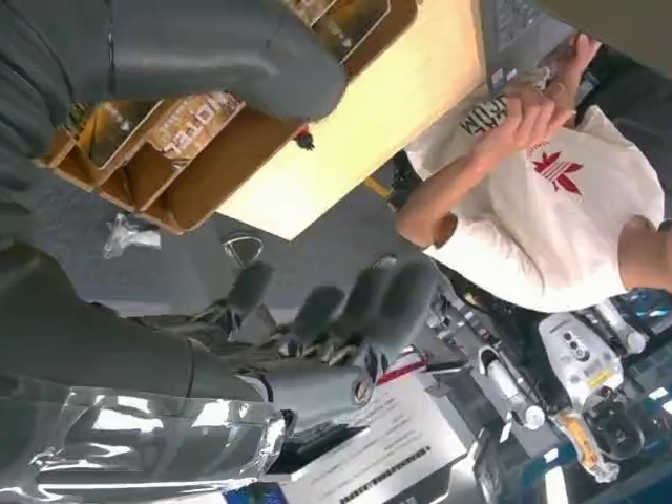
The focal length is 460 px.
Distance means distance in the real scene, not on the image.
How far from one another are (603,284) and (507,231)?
199mm

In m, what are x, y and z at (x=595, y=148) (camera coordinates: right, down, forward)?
(0.543, -0.216, 0.943)

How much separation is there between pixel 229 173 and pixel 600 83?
195.6cm

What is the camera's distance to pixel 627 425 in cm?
186.7

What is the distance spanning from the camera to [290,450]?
1199mm

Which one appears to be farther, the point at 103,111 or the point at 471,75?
the point at 471,75

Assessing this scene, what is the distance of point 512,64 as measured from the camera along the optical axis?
23.83 inches

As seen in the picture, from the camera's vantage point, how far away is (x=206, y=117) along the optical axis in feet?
0.805

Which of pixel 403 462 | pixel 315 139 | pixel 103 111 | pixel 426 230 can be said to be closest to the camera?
pixel 103 111

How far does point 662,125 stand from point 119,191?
1.810 meters

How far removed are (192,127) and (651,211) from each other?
94.7 centimetres

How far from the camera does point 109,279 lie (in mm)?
1706

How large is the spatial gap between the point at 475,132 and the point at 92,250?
50.95 inches

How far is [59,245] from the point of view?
1456mm

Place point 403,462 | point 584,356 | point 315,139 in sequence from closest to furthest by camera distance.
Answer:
point 315,139 → point 584,356 → point 403,462

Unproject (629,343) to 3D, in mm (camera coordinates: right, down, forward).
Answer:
(1225, 384, 1871)

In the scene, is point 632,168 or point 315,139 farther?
point 632,168

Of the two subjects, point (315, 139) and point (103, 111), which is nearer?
point (103, 111)

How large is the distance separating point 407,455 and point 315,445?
474.0cm

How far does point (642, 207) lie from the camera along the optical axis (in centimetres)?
88.2

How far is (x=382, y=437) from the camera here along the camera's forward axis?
5.512 m

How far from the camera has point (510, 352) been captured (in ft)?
6.148

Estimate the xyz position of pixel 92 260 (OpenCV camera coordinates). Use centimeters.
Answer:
(-85.0, 3.2, 158.4)
